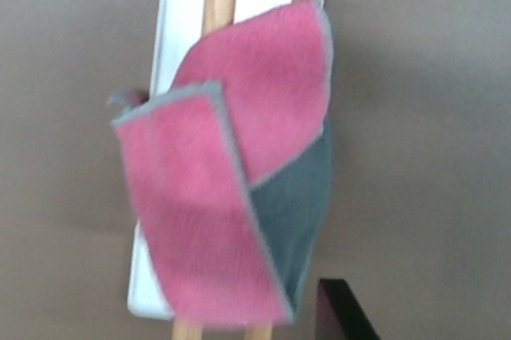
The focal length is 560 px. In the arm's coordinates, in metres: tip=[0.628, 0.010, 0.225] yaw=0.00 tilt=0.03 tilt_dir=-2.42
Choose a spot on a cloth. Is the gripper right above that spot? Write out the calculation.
Cloth: at (227, 178)
Going straight down, the gripper lands at: (169, 213)
Gap right in the image ≈ 0.027 m
Gap up in the image ≈ 0.018 m
Image right, in the arm's axes = (cos(yaw), sin(yaw)) = (cos(0.00), sin(0.00)) = (1.000, 0.000)
Image up, in the arm's axes = (-sin(yaw), cos(yaw)) = (0.000, 1.000)
Move = gap right × image right + gap up × image up = 0.027 × (1.000, 0.000) + 0.018 × (0.000, 1.000) = (0.027, 0.018) m
Target = tip + move = (0.628, 0.010) + (0.027, 0.018) = (0.655, 0.028) m
Distance to move = √(0.027² + 0.018²) = 0.032 m
Lined up (within 0.02 m)? 0.032 ≥ 0.02, so no
